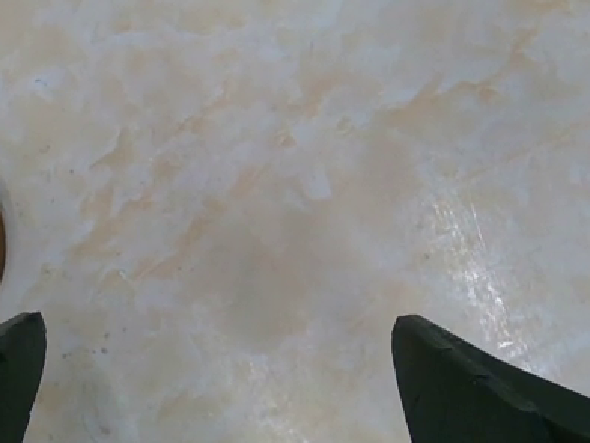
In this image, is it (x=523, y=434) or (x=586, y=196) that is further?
(x=586, y=196)

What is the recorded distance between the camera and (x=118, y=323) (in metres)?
0.28

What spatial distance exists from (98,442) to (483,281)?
20.1 cm

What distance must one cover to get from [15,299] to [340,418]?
174mm

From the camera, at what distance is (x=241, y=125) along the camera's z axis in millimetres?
285

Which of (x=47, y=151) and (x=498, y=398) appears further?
(x=47, y=151)

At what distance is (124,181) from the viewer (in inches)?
11.33

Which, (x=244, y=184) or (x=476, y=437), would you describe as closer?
(x=476, y=437)

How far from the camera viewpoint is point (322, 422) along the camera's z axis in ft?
0.90

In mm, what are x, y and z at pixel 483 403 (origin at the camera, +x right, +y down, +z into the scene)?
(31, 30, 100)

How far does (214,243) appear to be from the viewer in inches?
11.14

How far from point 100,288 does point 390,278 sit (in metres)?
0.14

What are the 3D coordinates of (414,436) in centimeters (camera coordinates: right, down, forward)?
(2.7, 4.9, 13.5)

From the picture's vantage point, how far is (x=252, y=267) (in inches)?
11.07

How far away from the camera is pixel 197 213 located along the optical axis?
0.933 feet

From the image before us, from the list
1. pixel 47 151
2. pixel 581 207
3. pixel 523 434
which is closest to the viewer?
pixel 523 434

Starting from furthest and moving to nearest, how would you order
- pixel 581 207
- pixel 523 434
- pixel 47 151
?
pixel 47 151, pixel 581 207, pixel 523 434

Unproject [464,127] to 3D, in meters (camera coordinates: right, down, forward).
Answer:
(0.076, -0.042, 0.277)

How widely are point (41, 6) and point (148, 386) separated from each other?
201 mm

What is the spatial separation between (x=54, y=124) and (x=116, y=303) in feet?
0.32

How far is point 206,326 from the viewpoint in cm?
28.2

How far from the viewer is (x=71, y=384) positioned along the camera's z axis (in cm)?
28.6
